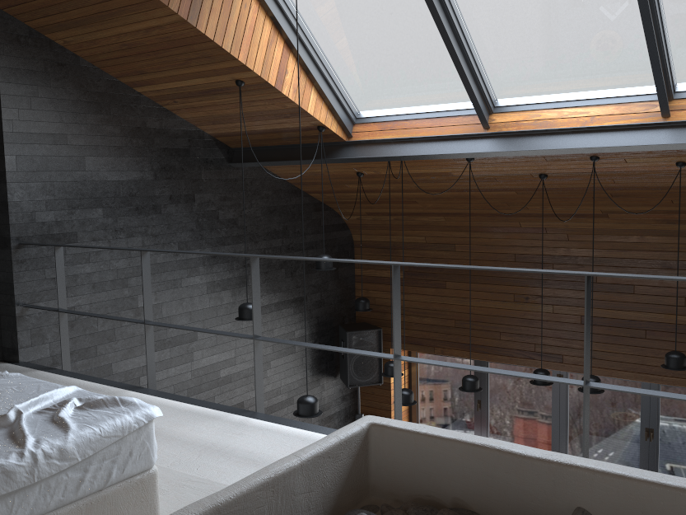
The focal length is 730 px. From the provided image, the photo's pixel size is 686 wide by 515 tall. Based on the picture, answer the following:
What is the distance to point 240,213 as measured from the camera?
7.44 metres

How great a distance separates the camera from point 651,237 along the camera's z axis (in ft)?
23.5

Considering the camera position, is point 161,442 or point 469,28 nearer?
point 161,442

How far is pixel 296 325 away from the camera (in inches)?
327

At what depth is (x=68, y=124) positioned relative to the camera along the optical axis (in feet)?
18.8

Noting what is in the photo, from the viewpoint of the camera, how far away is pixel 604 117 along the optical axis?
532 centimetres

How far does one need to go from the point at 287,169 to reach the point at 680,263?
13.1 ft

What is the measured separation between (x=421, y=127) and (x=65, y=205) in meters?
2.97

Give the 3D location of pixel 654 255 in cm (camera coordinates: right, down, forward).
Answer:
(305, -2, 725)

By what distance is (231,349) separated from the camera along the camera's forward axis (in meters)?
7.41

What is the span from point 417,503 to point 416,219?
646 cm

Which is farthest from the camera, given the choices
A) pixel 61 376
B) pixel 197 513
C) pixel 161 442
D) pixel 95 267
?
pixel 95 267

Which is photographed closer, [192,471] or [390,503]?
[390,503]

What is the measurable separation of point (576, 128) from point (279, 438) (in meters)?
3.23

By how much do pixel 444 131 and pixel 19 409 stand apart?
452 centimetres

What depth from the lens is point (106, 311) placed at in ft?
20.0

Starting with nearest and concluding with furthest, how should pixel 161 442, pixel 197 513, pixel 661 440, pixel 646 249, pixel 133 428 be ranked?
pixel 197 513, pixel 133 428, pixel 161 442, pixel 646 249, pixel 661 440

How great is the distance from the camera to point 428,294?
8703 millimetres

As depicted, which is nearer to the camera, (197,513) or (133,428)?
(197,513)

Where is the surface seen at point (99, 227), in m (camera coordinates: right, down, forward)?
(-2.02, -0.25, 6.01)

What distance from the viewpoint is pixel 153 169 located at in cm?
647

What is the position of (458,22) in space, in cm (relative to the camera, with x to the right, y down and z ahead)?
(82, -167, 523)

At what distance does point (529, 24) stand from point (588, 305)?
2.69m
